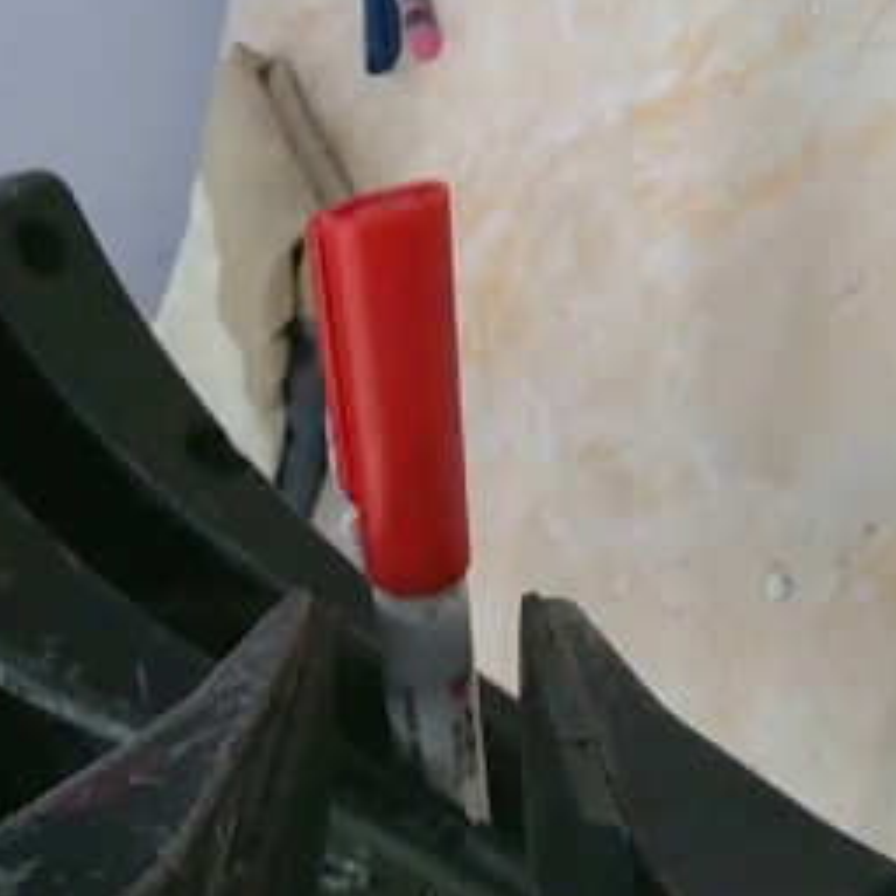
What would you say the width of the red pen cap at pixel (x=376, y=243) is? around 0.012 meters
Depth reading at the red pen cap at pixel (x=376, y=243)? around 0.119 meters
